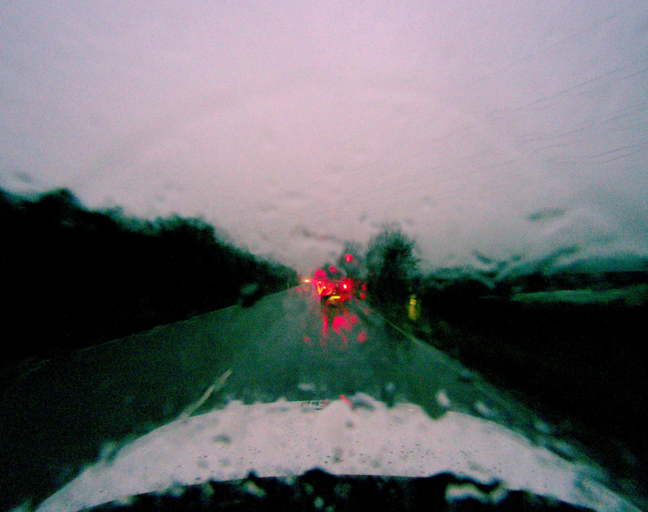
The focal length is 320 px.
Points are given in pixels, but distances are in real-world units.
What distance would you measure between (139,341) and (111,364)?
7.22ft

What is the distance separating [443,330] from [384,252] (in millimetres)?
29337

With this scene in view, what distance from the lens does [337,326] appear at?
17563 mm

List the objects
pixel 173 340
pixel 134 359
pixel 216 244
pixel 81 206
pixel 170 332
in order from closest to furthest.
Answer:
pixel 134 359, pixel 173 340, pixel 170 332, pixel 81 206, pixel 216 244

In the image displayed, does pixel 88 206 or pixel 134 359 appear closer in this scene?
pixel 134 359

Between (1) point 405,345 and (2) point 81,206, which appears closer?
(1) point 405,345

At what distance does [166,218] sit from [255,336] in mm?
21871

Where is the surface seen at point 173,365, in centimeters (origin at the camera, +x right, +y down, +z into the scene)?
(-277, 201, 593)

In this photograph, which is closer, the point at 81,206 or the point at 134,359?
the point at 134,359

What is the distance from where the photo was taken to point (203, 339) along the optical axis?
331 inches

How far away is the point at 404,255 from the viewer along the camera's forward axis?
109 feet

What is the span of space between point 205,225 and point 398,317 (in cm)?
2172

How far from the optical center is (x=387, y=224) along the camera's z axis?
38189mm

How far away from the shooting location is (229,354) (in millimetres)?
6574

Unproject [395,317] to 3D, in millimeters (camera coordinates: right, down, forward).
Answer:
(2718, 2278, 11877)

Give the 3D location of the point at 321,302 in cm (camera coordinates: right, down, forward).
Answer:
(-5, 253, 1761)

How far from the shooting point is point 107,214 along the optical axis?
51.2ft

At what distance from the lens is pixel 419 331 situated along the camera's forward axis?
893 centimetres

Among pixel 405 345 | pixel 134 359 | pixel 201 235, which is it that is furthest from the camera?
pixel 201 235

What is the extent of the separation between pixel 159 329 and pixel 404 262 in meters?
27.0

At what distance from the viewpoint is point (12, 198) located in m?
11.8

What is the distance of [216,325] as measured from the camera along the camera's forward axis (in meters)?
10.9

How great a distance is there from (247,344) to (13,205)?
10915 mm
